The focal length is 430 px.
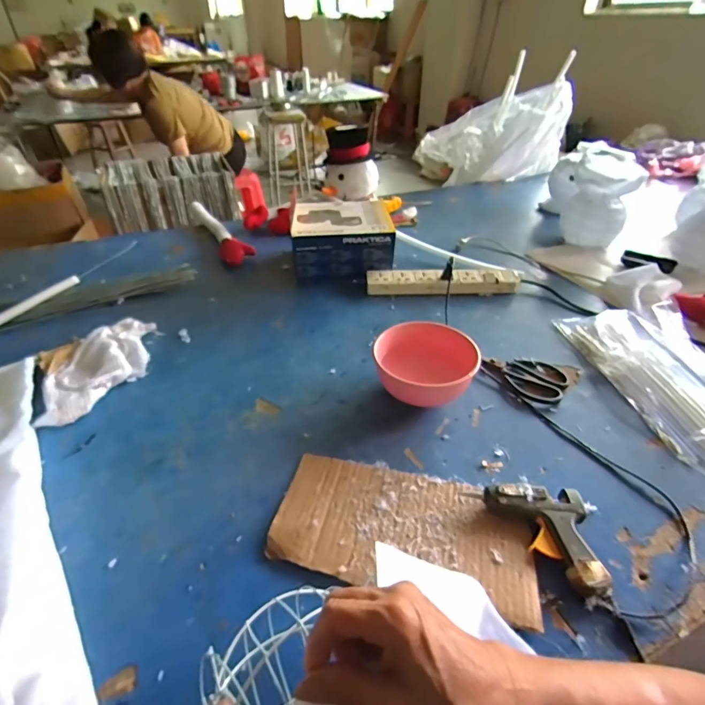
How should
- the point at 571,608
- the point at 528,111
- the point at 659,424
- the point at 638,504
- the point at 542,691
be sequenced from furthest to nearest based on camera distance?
the point at 528,111 > the point at 659,424 > the point at 638,504 > the point at 571,608 > the point at 542,691

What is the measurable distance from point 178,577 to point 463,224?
1063 millimetres

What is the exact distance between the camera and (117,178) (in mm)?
1618

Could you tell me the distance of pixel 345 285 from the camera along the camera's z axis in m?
0.907

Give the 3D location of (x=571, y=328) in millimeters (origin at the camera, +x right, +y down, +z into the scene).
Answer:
(395, -43, 770)

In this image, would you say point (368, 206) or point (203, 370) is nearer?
point (203, 370)

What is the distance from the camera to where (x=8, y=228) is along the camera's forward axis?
2.062m

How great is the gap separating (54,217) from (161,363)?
78.79 inches

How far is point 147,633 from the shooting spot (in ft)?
1.307

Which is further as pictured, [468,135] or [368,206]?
[468,135]

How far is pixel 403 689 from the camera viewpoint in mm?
229

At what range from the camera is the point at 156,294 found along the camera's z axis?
0.883 meters

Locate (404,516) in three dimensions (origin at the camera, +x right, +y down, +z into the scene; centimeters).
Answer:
(5.9, 18.7, 48.3)

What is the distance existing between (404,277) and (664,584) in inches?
24.97

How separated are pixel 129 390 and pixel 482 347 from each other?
58.5 cm

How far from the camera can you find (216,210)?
167.3 centimetres

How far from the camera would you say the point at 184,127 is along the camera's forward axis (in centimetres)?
200.6

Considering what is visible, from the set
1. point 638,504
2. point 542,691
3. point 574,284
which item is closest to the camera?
point 542,691

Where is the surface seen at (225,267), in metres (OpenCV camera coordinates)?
(-0.285, -0.191, 0.955)

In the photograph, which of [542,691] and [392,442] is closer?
[542,691]

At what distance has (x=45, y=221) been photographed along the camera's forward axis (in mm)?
2137

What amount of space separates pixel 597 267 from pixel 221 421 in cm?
88.0

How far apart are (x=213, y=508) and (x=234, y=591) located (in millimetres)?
101
